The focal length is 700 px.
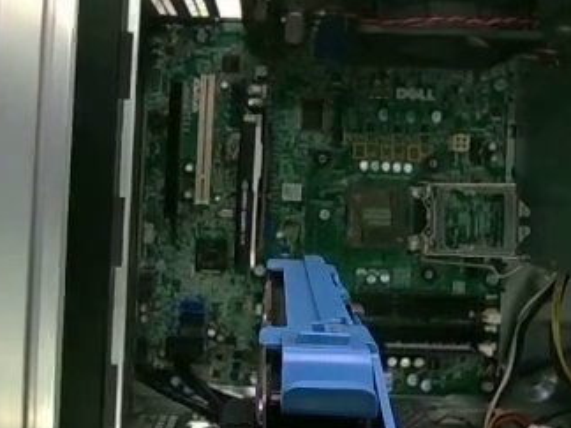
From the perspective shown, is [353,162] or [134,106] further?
[353,162]

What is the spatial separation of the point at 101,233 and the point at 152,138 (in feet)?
0.54

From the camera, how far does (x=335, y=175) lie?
0.47 meters

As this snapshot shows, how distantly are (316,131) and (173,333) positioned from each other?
16.6cm

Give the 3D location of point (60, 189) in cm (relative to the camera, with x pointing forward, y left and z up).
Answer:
(48.7, 15.8, 1.8)

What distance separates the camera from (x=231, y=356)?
0.47 metres

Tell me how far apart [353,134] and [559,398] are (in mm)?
225

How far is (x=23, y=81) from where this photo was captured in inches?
19.03

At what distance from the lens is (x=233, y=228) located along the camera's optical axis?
474 millimetres

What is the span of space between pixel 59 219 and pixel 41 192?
0.02 metres

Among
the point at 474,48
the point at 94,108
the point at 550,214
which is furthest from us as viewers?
the point at 550,214

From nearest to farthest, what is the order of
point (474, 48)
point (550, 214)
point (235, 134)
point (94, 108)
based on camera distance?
point (94, 108) → point (474, 48) → point (550, 214) → point (235, 134)

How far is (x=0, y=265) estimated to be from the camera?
1.603ft

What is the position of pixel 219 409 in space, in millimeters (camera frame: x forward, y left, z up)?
(412, 38, -113)

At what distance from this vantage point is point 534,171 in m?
0.45

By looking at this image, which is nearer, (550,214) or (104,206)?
(104,206)

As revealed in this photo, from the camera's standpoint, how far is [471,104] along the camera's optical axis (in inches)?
18.64

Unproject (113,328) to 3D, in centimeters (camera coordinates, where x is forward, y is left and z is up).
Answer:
(32.1, 7.8, -5.2)

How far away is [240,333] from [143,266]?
79mm

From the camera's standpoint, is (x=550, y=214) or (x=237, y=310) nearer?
(x=550, y=214)

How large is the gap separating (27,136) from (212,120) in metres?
0.14

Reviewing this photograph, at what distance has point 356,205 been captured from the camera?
18.64 inches

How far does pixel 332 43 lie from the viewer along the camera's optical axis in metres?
0.45
